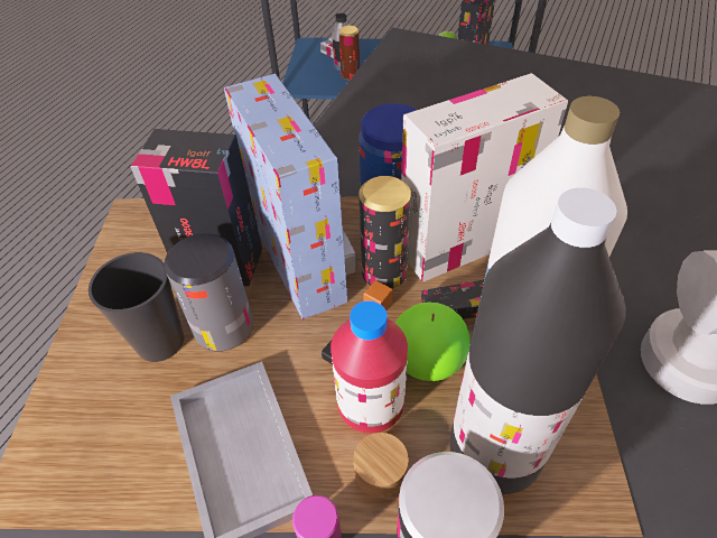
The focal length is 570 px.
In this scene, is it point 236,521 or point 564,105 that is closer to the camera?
point 236,521

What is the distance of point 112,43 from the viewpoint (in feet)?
7.944

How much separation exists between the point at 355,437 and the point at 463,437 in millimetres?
116

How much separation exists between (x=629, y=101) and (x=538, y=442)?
2.236 feet

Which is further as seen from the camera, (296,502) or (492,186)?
(492,186)

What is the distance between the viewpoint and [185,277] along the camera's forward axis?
1.733 feet

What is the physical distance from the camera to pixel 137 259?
0.576 metres

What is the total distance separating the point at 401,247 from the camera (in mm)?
616

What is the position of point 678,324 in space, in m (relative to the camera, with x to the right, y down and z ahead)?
(0.319, 0.055, 0.570)

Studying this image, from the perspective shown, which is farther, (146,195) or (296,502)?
(146,195)

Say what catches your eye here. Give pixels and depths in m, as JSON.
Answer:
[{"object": "bottle", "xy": [539, 341], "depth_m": 0.336}, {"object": "can", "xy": [384, 230], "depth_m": 0.586}, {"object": "box", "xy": [471, 166], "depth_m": 0.566}, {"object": "cube", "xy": [379, 294], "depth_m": 0.633}]

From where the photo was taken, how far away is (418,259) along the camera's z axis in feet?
2.160

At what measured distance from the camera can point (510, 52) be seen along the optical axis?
1.009m

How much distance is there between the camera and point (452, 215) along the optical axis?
608mm

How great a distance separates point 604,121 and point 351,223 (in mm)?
421

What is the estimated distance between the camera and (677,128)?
0.853m

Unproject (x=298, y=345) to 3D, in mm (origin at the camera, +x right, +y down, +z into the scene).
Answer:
(-65, 83, 621)

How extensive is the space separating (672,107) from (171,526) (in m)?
0.897
